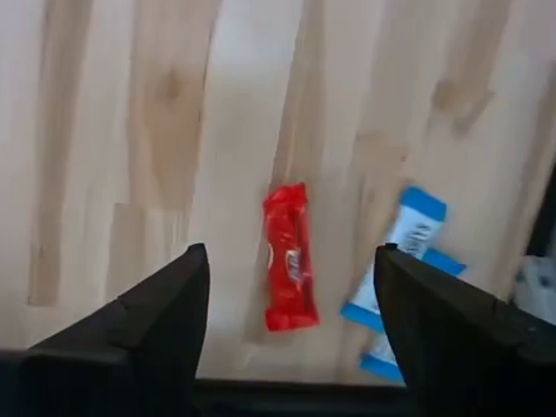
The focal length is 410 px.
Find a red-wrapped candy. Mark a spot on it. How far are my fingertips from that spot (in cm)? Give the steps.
Where the fingertips would meet: pixel (294, 263), depth ≈ 11.0 cm
Red-wrapped candy: pixel (291, 314), depth ≈ 25.0 cm
Ahead = object depth - fingertip depth = 25.0 - 11.0 = 14.0 cm
Right of the fingertips ≈ 1.1 cm
Down from the fingertips ≈ 5.5 cm
Distance = sqrt(ahead^2 + right^2 + down^2) = sqrt(14.0^2 + 1.1^2 + 5.5^2) = 15.1 cm
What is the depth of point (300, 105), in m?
0.234
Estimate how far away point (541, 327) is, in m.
0.064
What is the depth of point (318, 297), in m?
0.269
